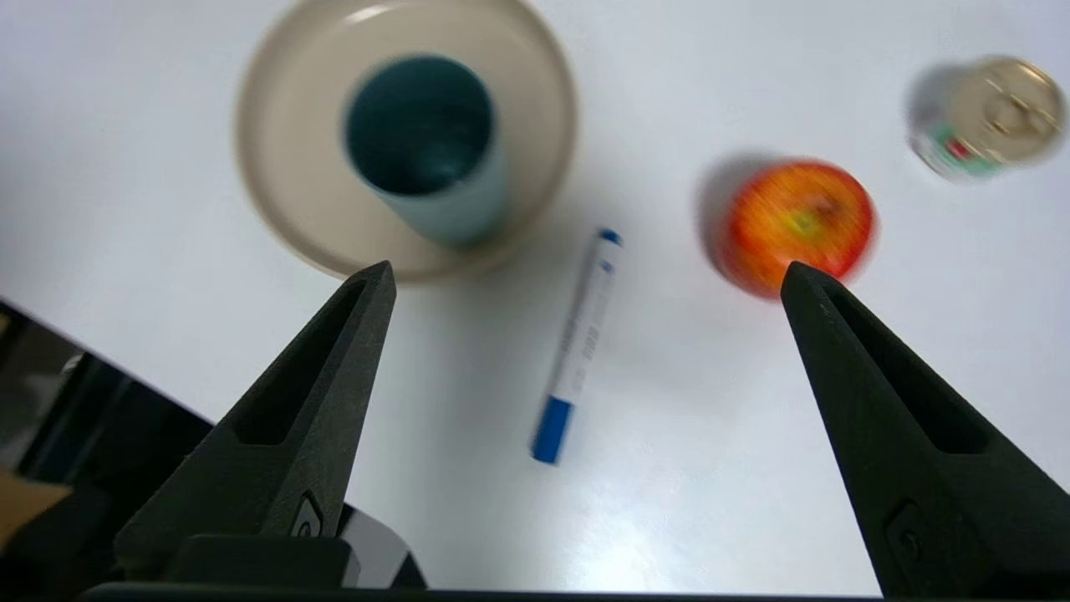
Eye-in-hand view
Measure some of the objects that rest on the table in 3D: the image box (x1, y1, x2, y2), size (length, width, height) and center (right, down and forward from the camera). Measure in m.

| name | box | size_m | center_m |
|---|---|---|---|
| small tin can | [911, 58, 1064, 182] | [0.070, 0.066, 0.039] | [0.285, -0.112, 0.346] |

